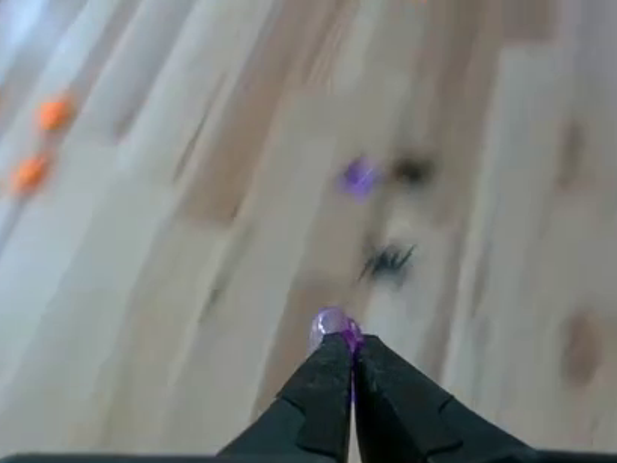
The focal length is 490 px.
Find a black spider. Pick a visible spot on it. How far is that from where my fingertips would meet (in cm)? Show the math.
Where the fingertips would meet: at (354, 361), depth ~ 11.0 cm
Black spider: at (388, 258), depth ~ 27.4 cm
Forward = object depth - fingertip depth = 27.4 - 11.0 = 16.4 cm
Right of the fingertips ~ 3.4 cm
Down from the fingertips ~ -2.9 cm
Distance = sqrt(forward**2 + right**2 + down**2) = sqrt(16.4**2 + 3.4**2 + (-2.9)**2) = 17.0 cm
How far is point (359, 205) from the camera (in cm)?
28.8
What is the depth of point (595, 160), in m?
0.287
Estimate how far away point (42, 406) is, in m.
0.256
